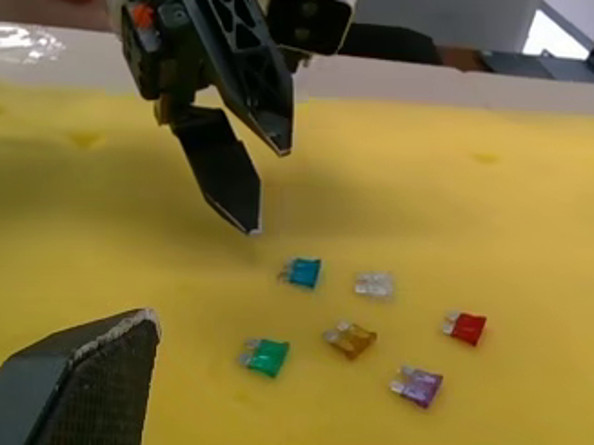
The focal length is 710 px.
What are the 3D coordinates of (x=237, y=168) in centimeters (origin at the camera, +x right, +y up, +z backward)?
(-2.9, 2.7, -35.9)

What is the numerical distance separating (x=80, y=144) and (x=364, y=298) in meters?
0.185

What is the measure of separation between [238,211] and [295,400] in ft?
0.355

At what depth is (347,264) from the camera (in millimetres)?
352

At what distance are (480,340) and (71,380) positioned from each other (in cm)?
27.2

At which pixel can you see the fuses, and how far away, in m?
(356, 331), 0.313 m

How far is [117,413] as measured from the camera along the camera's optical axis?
8.4 centimetres

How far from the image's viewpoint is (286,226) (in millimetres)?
369

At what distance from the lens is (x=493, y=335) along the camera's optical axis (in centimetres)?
32.3

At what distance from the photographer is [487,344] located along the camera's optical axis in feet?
1.043

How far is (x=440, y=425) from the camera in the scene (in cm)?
27.4

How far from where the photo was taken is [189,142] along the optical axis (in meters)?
0.357

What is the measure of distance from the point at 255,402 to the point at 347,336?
0.055m

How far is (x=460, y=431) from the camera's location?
0.272m

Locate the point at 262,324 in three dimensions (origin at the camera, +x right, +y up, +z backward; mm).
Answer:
(-15, -44, -310)
